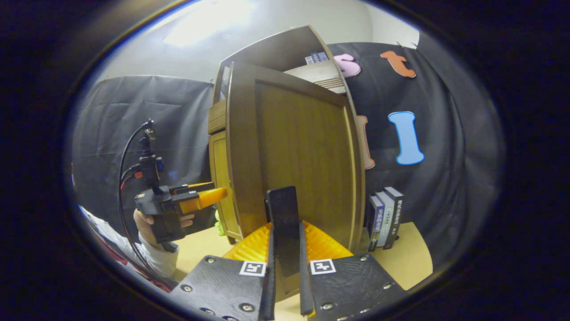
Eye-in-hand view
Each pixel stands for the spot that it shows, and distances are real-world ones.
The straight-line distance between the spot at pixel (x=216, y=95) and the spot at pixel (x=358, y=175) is 747 millimeters.
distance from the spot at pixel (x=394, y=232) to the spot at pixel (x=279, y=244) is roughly 565 millimeters
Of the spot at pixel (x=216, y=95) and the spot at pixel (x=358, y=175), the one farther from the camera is the spot at pixel (x=216, y=95).
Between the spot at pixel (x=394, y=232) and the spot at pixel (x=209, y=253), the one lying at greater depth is the spot at pixel (x=209, y=253).
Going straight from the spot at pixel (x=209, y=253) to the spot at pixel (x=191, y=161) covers 850 millimeters.
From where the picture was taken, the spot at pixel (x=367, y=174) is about 660 millimeters away.
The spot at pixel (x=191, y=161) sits 1027 millimeters from the camera.
